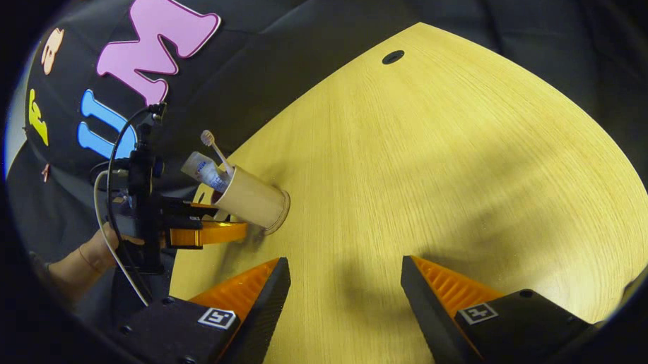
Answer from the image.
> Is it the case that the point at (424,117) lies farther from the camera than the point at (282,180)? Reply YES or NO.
NO
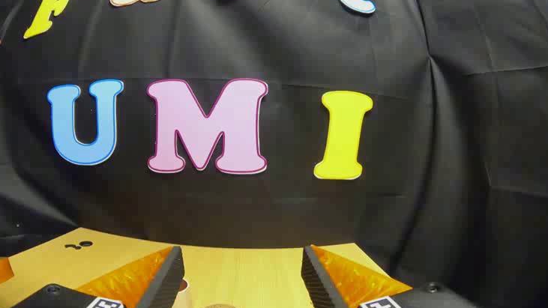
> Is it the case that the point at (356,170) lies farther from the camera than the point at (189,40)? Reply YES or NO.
YES
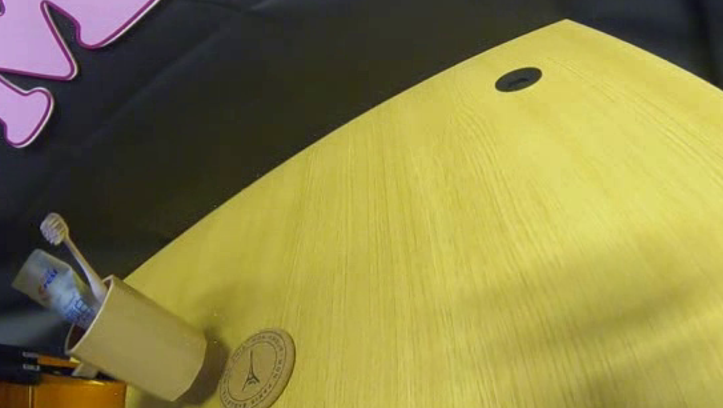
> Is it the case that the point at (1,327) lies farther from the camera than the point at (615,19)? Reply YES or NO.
YES
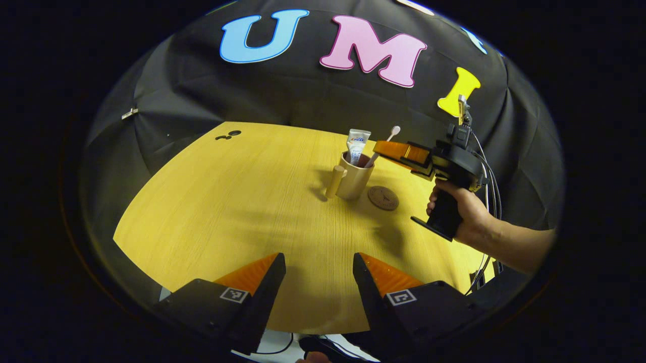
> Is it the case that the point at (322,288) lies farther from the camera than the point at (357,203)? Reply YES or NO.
NO
